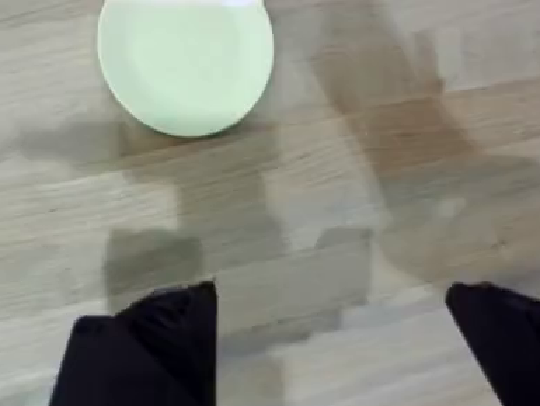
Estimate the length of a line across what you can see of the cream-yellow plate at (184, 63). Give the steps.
True size: about 11.2 cm
Opposite edges: (100, 68), (271, 68)
Size in pixels = 271 - 100 = 171 px
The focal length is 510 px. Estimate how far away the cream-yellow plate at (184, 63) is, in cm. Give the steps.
Depth = focal length * true size / size in pixels = 510 * 11.2 / 171 = 33.4 cm
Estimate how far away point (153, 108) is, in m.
0.336
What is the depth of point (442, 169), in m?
0.380
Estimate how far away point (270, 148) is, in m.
0.358
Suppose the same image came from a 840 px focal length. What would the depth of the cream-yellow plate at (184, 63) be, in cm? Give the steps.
Depth = focal length * true size / size in pixels = 840 * 11.2 / 171 = 55.0 cm
